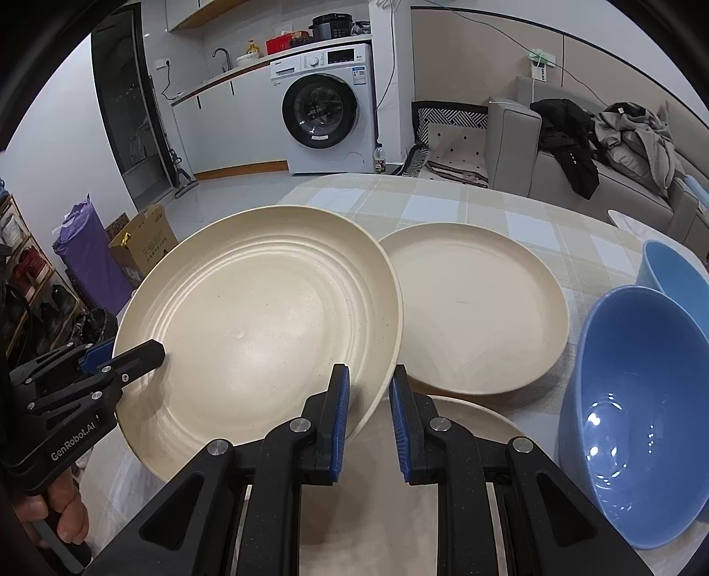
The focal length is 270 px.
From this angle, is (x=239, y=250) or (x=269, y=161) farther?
(x=269, y=161)

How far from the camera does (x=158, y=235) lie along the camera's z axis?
1.127 metres

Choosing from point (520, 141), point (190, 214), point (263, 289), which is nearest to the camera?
point (263, 289)

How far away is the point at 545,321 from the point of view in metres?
0.220

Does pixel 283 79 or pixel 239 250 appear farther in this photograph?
pixel 283 79

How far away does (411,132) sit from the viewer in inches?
67.63

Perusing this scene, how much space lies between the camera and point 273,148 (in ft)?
5.860

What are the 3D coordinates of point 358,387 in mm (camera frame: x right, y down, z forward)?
(-4, 39, 125)

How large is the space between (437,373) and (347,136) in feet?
5.630

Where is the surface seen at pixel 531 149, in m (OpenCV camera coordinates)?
(0.820, -0.781, 1.005)

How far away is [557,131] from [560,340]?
1.434 meters

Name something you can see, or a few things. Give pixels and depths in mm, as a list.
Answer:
- large ribbed cream plate (261,319): 172 mm
- bench (509,213): 354 mm

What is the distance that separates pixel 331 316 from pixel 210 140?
2.689m

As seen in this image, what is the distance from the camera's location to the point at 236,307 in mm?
178

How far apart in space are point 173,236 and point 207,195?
0.870m

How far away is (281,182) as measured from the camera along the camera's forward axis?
179.1 cm

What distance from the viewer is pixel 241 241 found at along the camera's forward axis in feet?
0.668

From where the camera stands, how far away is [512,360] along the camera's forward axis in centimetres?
19.7
